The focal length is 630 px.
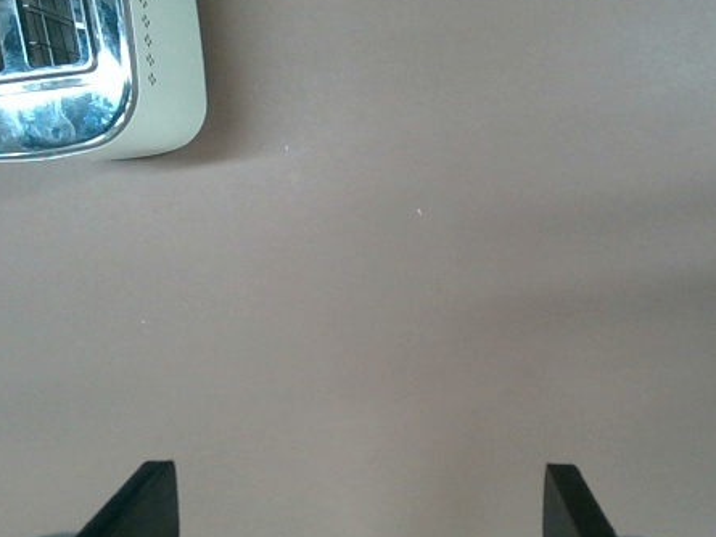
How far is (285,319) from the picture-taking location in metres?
0.623

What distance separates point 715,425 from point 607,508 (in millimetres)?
140

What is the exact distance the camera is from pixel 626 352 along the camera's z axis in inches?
23.74

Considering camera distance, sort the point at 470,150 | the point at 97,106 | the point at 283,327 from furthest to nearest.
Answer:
the point at 283,327 → the point at 470,150 → the point at 97,106

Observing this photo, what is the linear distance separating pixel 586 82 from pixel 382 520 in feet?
1.585

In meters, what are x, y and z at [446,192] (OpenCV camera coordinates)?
(0.085, -0.073, 0.589)

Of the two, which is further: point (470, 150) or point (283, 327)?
point (283, 327)

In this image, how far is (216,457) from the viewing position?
0.655 meters

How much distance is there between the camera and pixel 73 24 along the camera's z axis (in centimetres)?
43.7

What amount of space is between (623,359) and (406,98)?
333 mm

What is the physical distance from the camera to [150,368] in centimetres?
64.3

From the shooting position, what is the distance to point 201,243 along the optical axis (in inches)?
24.26

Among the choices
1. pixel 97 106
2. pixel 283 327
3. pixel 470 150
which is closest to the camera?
pixel 97 106

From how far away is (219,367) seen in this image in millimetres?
637

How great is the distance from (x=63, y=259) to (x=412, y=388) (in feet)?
1.204

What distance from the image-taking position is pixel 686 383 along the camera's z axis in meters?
0.604

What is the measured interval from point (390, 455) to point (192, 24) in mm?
450

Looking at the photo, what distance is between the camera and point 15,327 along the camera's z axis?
64.6 cm

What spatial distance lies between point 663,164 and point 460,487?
1.248 ft

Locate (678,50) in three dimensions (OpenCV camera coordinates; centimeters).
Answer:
(29.5, -20.1, 55.1)

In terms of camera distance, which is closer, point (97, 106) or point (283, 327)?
point (97, 106)

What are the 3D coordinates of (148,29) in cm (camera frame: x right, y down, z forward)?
(-14.9, -17.1, 45.3)

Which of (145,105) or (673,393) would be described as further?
(673,393)
